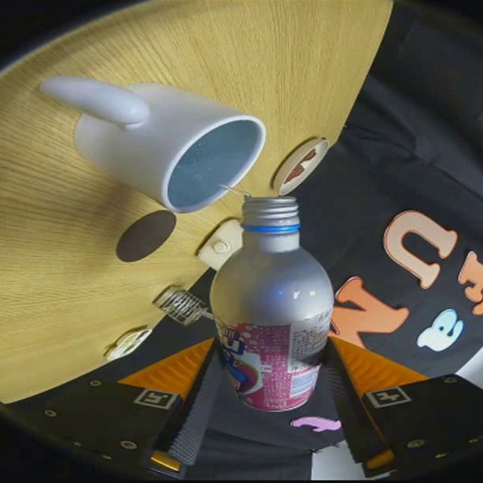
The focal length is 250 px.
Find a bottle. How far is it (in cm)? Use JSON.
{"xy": [270, 289], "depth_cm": 10.6}
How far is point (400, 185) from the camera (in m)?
0.67
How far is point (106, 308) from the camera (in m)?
0.31
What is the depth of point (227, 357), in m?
0.13
